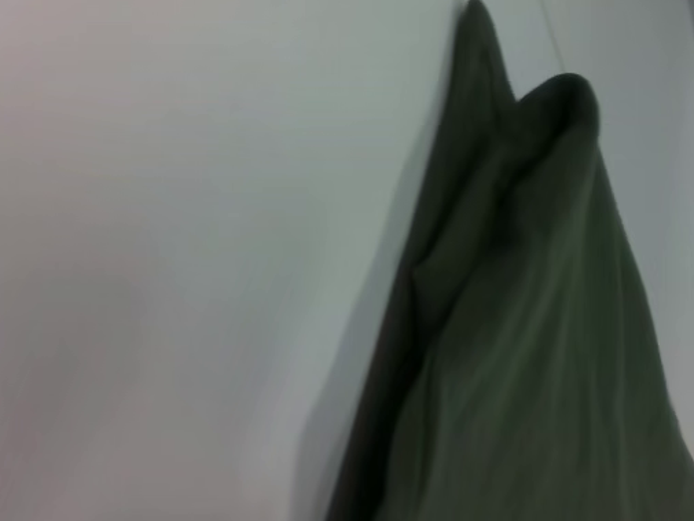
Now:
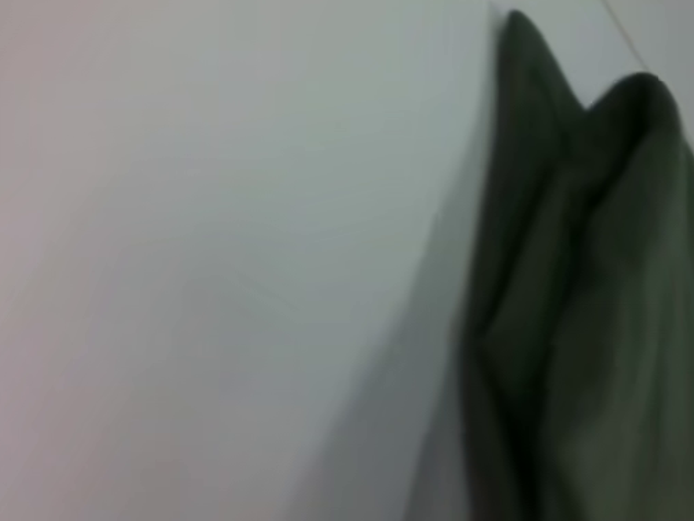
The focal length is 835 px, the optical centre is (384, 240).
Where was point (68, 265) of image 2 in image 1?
[153, 48]
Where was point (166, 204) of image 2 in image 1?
[222, 30]
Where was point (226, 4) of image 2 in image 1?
out of view
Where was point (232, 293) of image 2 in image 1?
[256, 118]
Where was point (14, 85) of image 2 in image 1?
out of view
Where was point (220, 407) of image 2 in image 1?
[238, 199]
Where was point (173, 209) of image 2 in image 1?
[225, 36]
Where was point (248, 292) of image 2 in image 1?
[266, 122]
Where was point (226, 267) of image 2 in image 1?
[254, 96]
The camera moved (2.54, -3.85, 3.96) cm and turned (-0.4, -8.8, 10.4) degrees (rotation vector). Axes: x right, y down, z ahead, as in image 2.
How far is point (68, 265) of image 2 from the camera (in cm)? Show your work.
Same point in image 1: (153, 48)
Lens distortion: small
Corrected for the turn = (153, 48) rotated by (0.4, 8.8, -10.4) degrees = (256, 80)
Parallax in x = 256 − 68 = 188 px
Pixels from centre = 256 − 384 = -128 px
Depth = (focal length × move right − pixels from centre × move ahead) ÷ parallax = (835 × 2.54 − (-128) × 3.96) ÷ 188 = (2120.9 − (-506.88)) ÷ 188 = 2627.78 ÷ 188 = 14.0 cm
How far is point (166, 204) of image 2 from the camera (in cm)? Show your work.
Same point in image 1: (222, 30)
Lens distortion: small
Corrected for the turn = (222, 30) rotated by (0.4, 8.8, -10.4) degrees = (317, 49)
Parallax in y = 49 − 204 = -155 px
Pixels from centre = 49 − 240 = -191 px
Depth = (focal length × move down − pixels from centre × move ahead) ÷ parallax = (835 × (-3.85) − (-191) × 3.96) ÷ (-155) = (-3214.75 − (-756.36)) ÷ (-155) = -2458.39 ÷ (-155) = 15.9 cm
